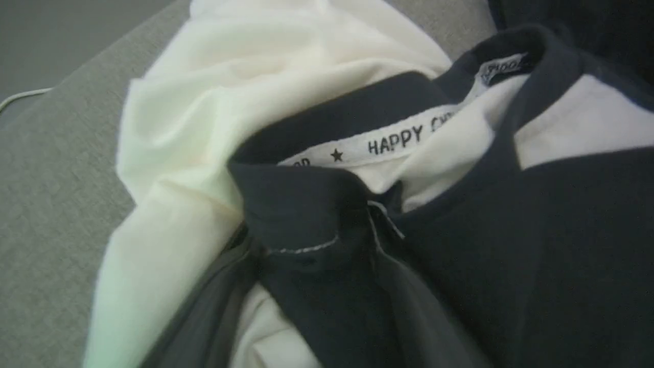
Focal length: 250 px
Guess how far the point at (43, 205) is from the lens.
(a) 87 millimeters
(b) 294 millimeters
(c) 131 millimeters
(d) 196 millimeters
(c) 131 millimeters

How far is the point at (111, 221) from me, looking through this camera?
(a) 127 millimeters
(b) 77 millimeters
(a) 127 millimeters

How much is the distance from the point at (43, 205) to the point at (111, 221)?
(a) 95 millimeters
(b) 45 millimeters
(b) 45 millimeters

